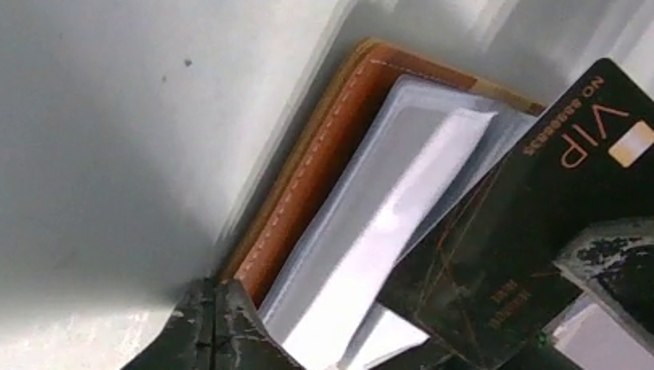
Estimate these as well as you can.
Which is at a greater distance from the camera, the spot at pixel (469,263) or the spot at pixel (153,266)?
The spot at pixel (469,263).
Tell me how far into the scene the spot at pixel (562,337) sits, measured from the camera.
0.74 m.
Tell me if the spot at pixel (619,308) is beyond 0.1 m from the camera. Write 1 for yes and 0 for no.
1
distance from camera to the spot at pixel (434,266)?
0.20 m.
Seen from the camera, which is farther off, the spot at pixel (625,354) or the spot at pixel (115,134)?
The spot at pixel (625,354).
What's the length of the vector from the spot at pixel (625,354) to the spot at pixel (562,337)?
0.06 m.
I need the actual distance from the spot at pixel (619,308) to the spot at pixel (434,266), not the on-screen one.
0.05 m.
